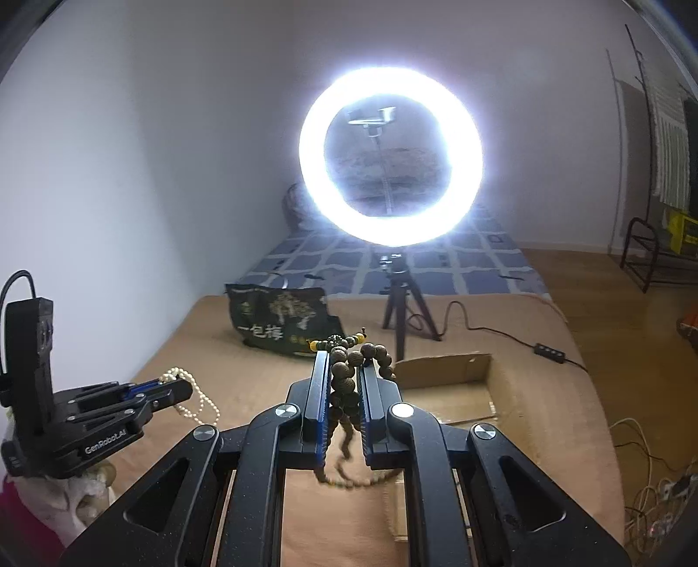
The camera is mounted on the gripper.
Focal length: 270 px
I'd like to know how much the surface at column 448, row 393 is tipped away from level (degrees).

1

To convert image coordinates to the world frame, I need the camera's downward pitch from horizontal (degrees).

28

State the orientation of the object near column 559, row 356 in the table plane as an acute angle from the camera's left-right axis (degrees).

44

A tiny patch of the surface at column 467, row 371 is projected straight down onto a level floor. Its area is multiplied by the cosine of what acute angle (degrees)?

84

